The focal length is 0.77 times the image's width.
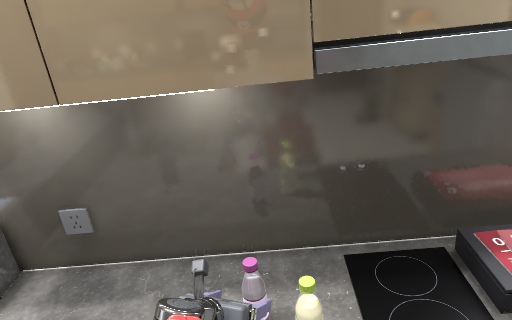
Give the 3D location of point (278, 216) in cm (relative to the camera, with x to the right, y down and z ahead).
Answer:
(6.8, 17.1, 119.9)

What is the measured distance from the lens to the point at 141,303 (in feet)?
3.630

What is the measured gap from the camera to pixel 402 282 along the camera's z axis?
3.495 feet

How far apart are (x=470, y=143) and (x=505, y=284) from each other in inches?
14.83

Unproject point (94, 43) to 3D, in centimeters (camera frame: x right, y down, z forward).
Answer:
(-27.6, -19.9, 67.5)

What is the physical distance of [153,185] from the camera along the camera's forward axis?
1.159m

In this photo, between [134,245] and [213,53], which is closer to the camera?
[213,53]

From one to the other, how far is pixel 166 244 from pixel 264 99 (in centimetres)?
56.1

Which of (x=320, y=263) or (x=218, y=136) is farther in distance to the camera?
(x=320, y=263)

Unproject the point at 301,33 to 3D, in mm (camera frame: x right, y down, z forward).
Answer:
(76, -213, 665)

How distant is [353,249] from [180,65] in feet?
2.672

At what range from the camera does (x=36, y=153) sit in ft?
3.676

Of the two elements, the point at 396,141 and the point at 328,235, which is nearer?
the point at 396,141

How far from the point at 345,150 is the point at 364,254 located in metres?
0.329

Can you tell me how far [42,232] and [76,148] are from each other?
32.7 cm

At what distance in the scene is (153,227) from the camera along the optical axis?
1.221 meters

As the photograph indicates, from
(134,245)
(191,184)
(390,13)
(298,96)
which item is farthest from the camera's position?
(134,245)

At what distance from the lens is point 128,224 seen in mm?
1217

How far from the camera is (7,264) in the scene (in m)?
1.233

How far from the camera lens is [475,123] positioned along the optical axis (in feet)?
3.509

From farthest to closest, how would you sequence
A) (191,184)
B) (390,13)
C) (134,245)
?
(134,245)
(191,184)
(390,13)

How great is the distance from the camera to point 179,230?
1.225 metres

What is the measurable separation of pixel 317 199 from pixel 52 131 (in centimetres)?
77.4
